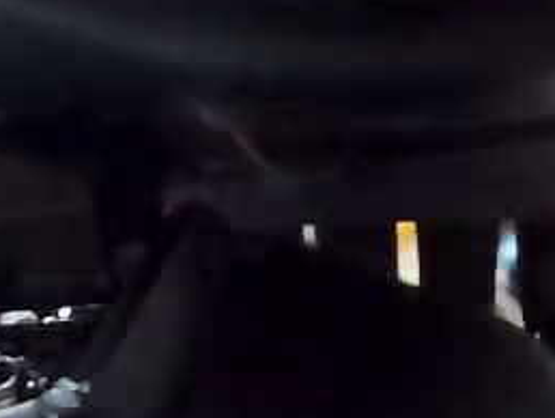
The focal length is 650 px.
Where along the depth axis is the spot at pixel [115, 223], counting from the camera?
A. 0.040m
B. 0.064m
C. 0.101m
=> B
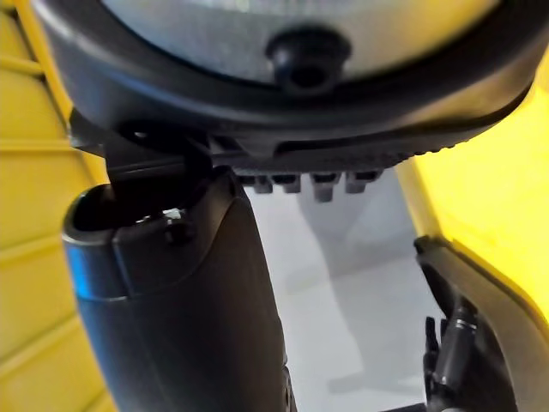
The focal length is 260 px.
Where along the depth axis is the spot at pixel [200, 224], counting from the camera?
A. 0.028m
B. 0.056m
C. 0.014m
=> B
